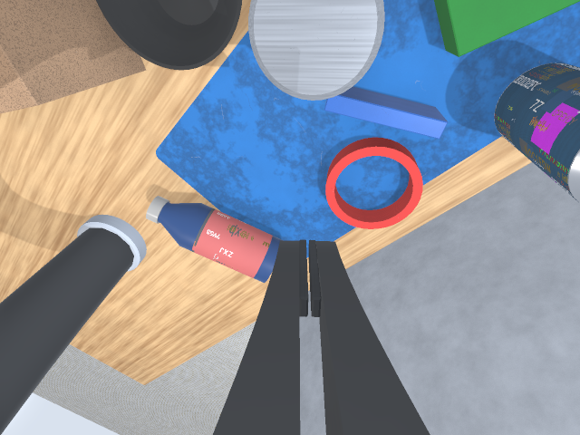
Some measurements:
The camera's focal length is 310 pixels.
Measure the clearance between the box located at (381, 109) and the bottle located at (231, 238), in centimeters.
16
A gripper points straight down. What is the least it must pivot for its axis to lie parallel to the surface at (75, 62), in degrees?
0
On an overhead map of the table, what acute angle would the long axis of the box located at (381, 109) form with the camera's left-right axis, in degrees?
11
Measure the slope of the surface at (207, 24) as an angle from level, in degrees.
50
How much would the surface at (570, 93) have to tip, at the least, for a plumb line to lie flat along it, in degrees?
0
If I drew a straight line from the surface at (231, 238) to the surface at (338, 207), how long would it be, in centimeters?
12
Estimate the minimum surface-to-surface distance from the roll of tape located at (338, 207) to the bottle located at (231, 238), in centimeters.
8
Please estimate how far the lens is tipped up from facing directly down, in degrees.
36
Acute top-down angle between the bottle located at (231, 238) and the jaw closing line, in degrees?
25
